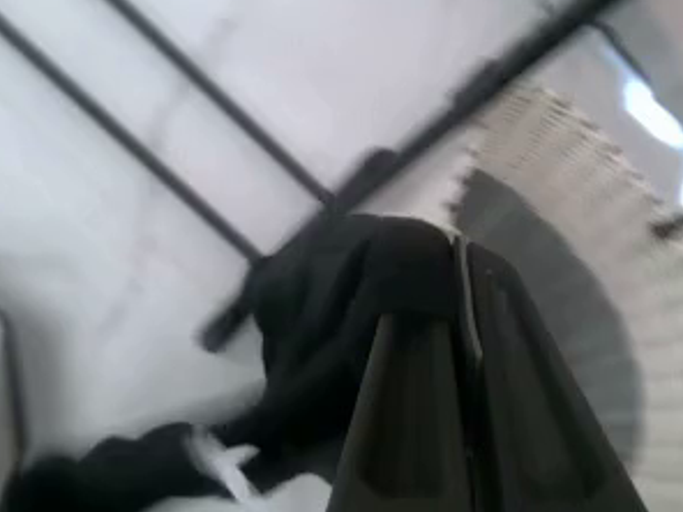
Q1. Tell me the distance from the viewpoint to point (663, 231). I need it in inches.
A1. Relative to the camera, point (663, 231) sits at a depth of 29.8 inches.

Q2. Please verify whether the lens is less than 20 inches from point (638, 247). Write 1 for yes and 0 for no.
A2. 0

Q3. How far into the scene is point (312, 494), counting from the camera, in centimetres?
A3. The z-distance from the camera to point (312, 494) is 101.0 centimetres.

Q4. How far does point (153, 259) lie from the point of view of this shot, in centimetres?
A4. The distance between the lens and point (153, 259) is 101.1 centimetres.

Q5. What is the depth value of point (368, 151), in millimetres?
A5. Point (368, 151) sits 1178 millimetres from the camera.

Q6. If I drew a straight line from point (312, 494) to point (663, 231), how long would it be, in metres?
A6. In the real scene, point (312, 494) and point (663, 231) are separated by 0.571 metres, point to point.

